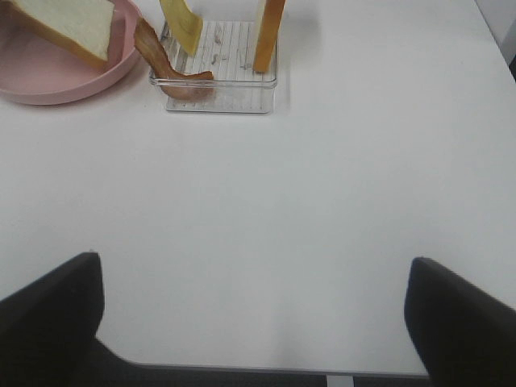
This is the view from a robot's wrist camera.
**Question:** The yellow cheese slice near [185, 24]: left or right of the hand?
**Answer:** left

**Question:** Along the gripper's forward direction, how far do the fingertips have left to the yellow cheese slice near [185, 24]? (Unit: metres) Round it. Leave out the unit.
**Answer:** 0.43

